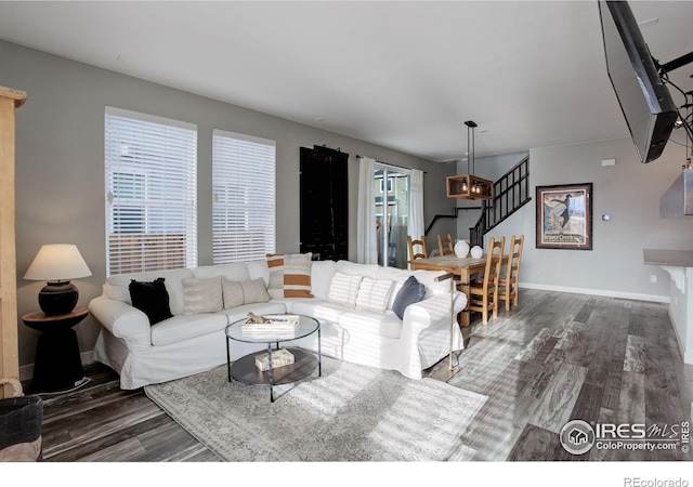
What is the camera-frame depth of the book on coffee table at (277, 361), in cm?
284.2
